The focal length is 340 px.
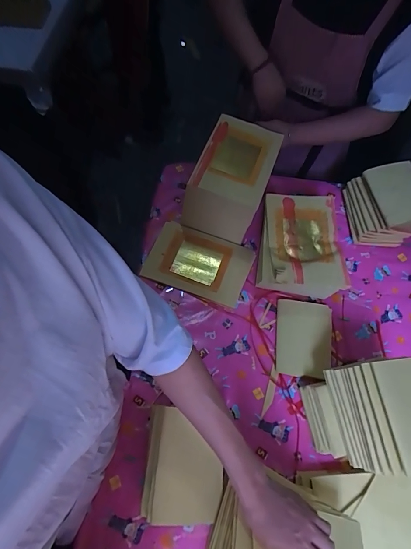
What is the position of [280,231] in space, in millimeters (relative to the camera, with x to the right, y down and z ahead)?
(165, -95, 751)

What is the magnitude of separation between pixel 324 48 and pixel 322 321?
63.7 cm

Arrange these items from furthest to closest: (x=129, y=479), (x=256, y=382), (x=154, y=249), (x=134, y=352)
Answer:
(x=154, y=249), (x=256, y=382), (x=129, y=479), (x=134, y=352)

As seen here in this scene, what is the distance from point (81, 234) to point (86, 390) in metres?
0.132

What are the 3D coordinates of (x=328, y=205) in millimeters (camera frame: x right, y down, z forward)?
(281, -157, 775)

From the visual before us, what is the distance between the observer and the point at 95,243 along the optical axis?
0.309 metres

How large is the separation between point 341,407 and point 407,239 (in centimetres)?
48.2

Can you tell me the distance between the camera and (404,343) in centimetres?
74.5

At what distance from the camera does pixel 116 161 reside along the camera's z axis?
2.102m

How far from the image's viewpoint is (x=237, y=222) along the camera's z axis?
0.763 m

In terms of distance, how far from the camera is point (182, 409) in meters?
0.423

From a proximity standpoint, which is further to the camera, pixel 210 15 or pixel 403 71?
pixel 210 15

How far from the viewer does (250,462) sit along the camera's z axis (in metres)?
0.425

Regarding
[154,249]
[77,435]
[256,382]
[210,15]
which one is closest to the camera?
[77,435]

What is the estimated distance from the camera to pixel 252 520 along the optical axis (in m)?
0.411

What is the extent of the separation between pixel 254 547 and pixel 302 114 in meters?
0.955

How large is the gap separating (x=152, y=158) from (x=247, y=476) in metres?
1.957

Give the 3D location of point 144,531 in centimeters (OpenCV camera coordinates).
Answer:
(-10.5, 44.1, 58.1)

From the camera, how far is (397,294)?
31.26 inches

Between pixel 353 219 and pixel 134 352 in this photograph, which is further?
pixel 353 219

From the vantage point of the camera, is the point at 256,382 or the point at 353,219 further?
the point at 353,219

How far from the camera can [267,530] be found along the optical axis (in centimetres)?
40.4

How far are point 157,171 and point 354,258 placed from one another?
1.567 metres
